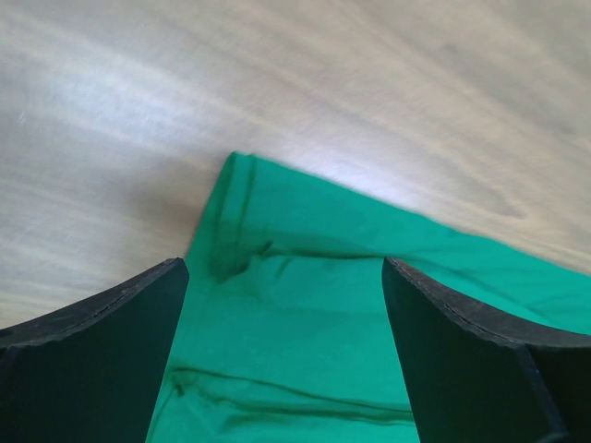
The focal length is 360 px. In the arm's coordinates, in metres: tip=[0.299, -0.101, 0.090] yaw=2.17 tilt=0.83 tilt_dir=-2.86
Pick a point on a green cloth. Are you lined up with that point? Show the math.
Green cloth: pixel (283, 357)
Where the gripper would land if it went straight down: (247, 239)
Offset right in the image ≈ 0.023 m
Offset up in the image ≈ -0.083 m
Image right, in the arm's axes = (cos(yaw), sin(yaw)) = (cos(2.17), sin(2.17)) = (-0.564, 0.826)
Image up, in the arm's axes = (-sin(yaw), cos(yaw)) = (-0.826, -0.564)
Move = offset right * image right + offset up * image up = 0.023 * (-0.564, 0.826) + (-0.083) * (-0.826, -0.564) = (0.056, 0.066) m
Goal = tip + move = (0.299, -0.101) + (0.056, 0.066) = (0.355, -0.035) m
Length of the move = sqrt(0.056^2 + 0.066^2) = 0.087 m
Lined up (within 0.02 m)? 0.087 >= 0.02, so no
